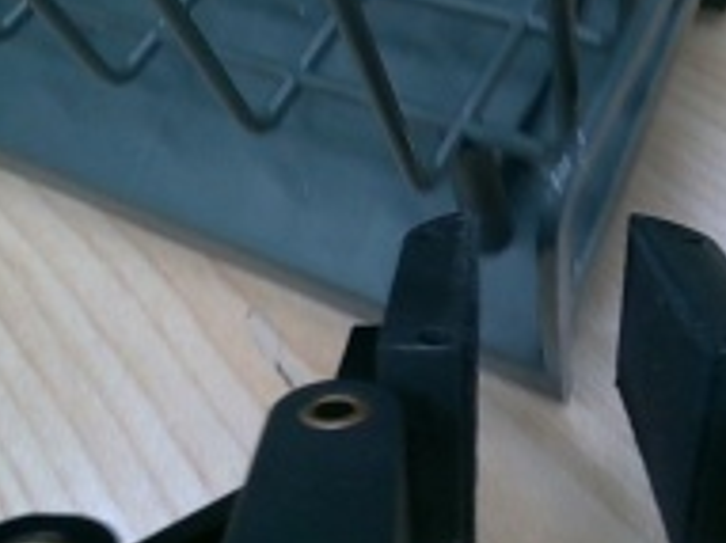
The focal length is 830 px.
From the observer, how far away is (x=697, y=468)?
0.240ft

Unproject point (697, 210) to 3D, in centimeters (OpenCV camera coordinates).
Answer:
(6.2, -1.1, 14.6)

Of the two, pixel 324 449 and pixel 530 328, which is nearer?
pixel 324 449

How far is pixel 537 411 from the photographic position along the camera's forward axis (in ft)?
0.451

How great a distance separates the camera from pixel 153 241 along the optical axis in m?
0.175

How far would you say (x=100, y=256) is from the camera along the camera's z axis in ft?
0.580

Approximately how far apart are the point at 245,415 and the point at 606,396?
6.4cm

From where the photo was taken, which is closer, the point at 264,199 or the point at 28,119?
the point at 264,199

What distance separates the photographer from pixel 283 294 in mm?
161

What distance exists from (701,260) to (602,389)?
0.180 ft

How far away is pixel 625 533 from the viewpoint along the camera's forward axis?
0.126m

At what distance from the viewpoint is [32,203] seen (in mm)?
188

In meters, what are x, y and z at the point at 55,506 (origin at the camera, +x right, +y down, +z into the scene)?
(-0.053, 0.041, 0.154)

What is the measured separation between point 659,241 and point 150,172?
111 millimetres

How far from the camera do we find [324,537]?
2.28 inches

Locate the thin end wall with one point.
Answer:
[556, 275]

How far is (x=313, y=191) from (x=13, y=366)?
69 mm
